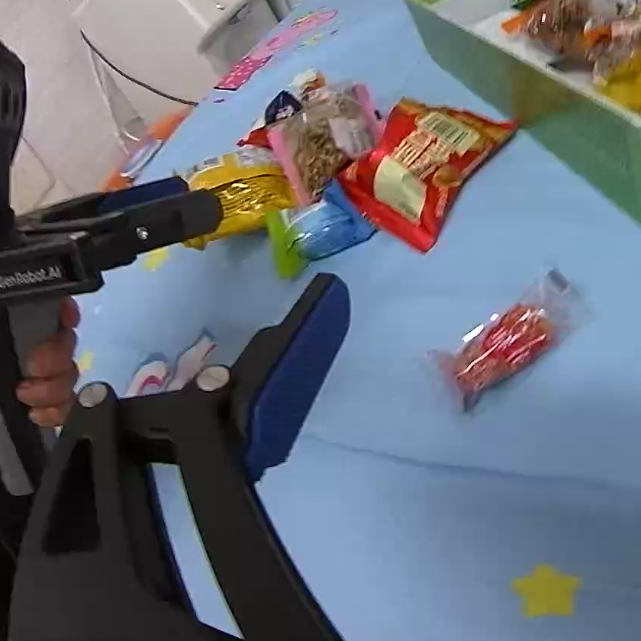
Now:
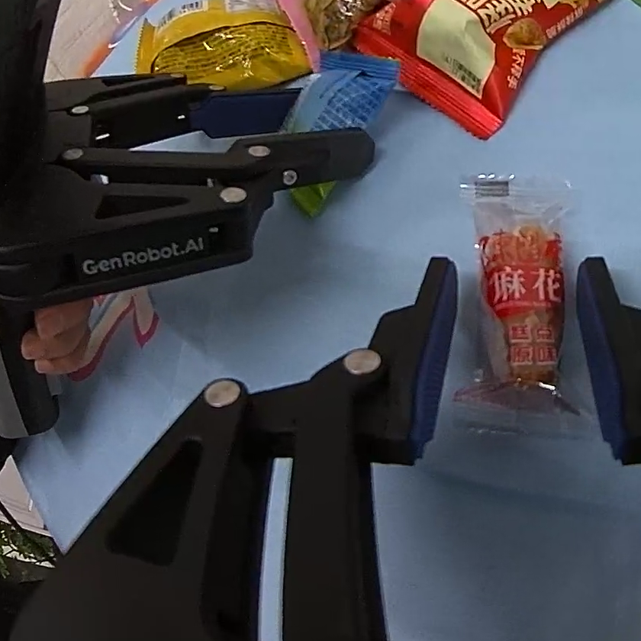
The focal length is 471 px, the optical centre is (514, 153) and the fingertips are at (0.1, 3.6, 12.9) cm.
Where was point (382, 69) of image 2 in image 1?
[352, 211]
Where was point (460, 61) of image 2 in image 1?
[402, 201]
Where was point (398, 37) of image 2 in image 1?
[362, 185]
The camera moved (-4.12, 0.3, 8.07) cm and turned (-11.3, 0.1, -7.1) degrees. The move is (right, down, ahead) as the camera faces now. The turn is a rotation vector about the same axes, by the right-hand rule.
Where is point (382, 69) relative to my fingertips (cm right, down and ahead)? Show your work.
Match in image 1: (352, 211)
Lens distortion: too large to triangulate
Depth by eye ~ 16.9 cm
Right of the camera ~ -4.9 cm
Down from the camera ~ -3.1 cm
From the fingertips = (right, down, depth) - fingertips = (-4.9, -3.1, 16.9) - (0.1, 3.6, 12.9) = (-5.0, -6.7, 4.0) cm
Would the fingertips close on that exact spot? no
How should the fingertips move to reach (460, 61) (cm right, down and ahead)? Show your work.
Match in image 1: (402, 201)
Lens distortion: small
With the camera's turn undone = (402, 201) rotated by (11.3, -0.1, 7.1) degrees = (402, 94)
Parallax in x = 402 - 460 = -58 px
Pixels from centre = 402 - 514 = -112 px
Depth = (focal length * move right - pixels from centre * move ahead) / parallax = (471 * (-4.12) - (-112) * 8.07) / (-58) = (-1940.52 - (-903.84)) / (-58) = -1036.68 / (-58) = 17.9 cm
Right of the camera = (x - centre x) * depth / focal length = (460 - 514) * 17.9 / 471 = -2.1 cm
Down from the camera = (y - centre y) * depth / focal length = (61 - 153) * 17.9 / 471 = -3.5 cm
From the fingertips = (right, down, depth) - fingertips = (-2.1, -3.5, 17.9) - (0.1, 3.6, 12.9) = (-2.2, -7.1, 5.0) cm
Would the fingertips close on that exact spot? no
